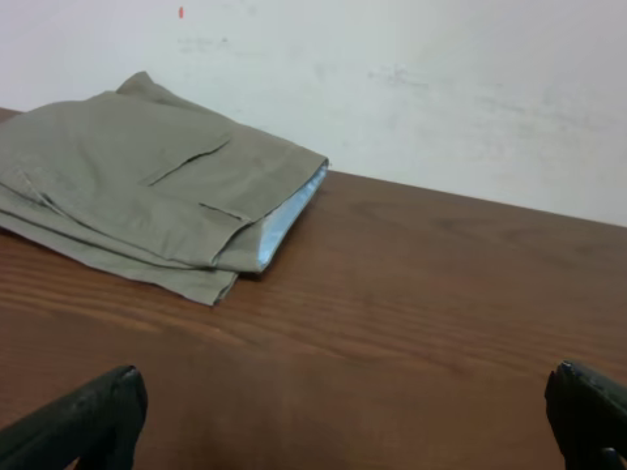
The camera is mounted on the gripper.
the spot at pixel (141, 341) compared to the spot at pixel (431, 81), nearer: The spot at pixel (141, 341).
the spot at pixel (153, 58)/the spot at pixel (5, 298) farther from lens: The spot at pixel (153, 58).
camera-to-spot at pixel (485, 428) distance: 0.28 m.
the spot at pixel (444, 213) minus the spot at pixel (335, 381) depth: 0.25 m.
estimated 3D distance, the spot at pixel (335, 381) to the spot at pixel (485, 428): 0.11 m.
the spot at pixel (141, 341)–the spot at pixel (431, 81) distance: 0.44 m.
